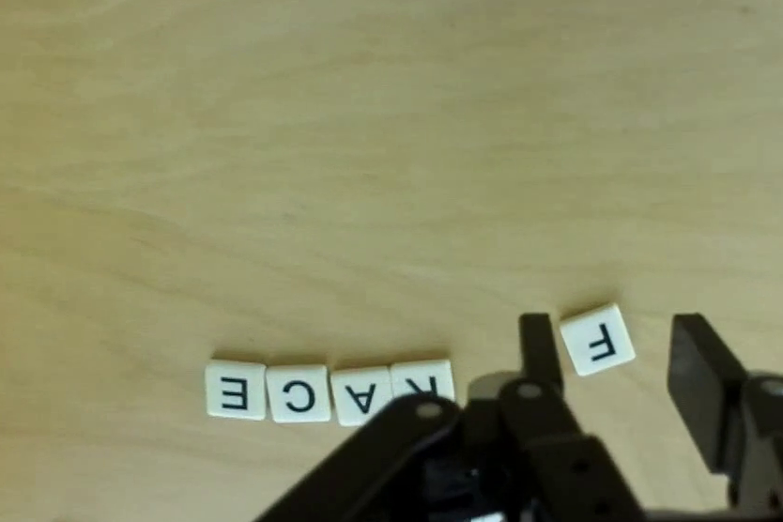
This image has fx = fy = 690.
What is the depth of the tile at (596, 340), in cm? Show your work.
Actual size: about 1.9 cm
Edge pixels: (587, 313), (607, 368)
Size in the image = sqrt((607 - 587)^2 + (368 - 313)^2) = 59 px
Distance = focal length * actual size / size in the image = 690 * 1.9 / 59 = 22.2 cm
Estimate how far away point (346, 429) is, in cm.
22.8
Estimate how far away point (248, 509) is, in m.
0.239
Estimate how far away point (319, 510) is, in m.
0.095
